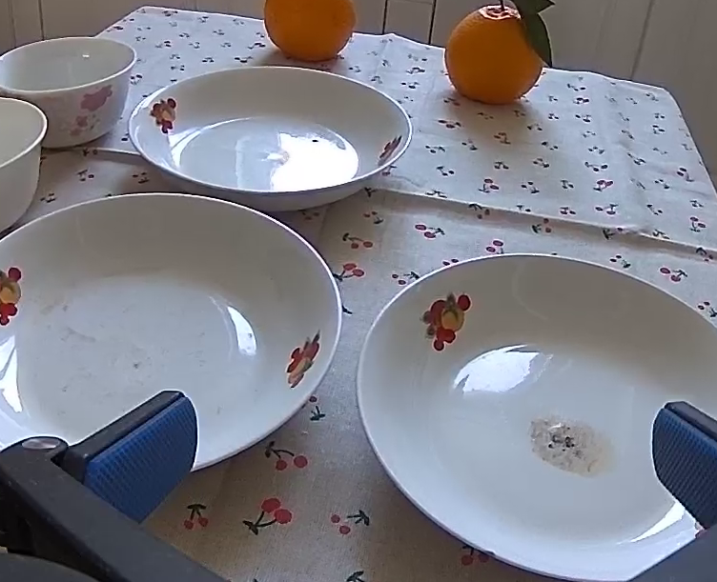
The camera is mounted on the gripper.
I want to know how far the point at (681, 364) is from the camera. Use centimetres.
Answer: Its depth is about 31.2 centimeters.
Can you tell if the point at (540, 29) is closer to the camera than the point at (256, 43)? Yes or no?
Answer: Yes.
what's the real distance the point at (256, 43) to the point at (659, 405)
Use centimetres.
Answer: About 49.3 centimeters, straight-line.
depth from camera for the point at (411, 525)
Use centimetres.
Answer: Depth: 26.2 centimeters.
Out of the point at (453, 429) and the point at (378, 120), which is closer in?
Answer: Should be the point at (453, 429).
